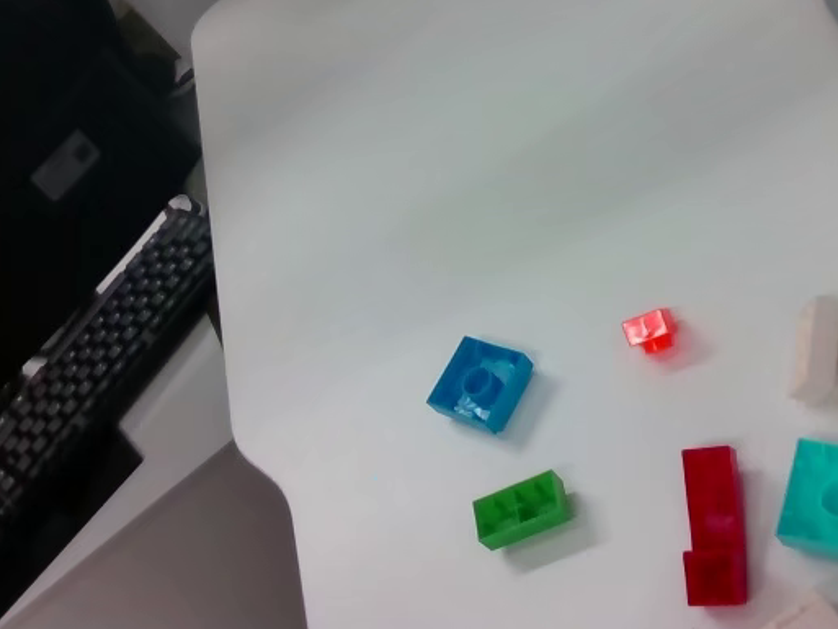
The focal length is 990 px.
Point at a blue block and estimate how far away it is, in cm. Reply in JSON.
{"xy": [479, 388], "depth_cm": 38.3}
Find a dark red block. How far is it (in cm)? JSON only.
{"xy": [716, 562], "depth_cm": 29.5}
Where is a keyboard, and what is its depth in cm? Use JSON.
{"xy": [110, 352], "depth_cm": 82.9}
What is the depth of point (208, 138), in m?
0.618
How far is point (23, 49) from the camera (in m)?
0.690
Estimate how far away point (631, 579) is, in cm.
31.4
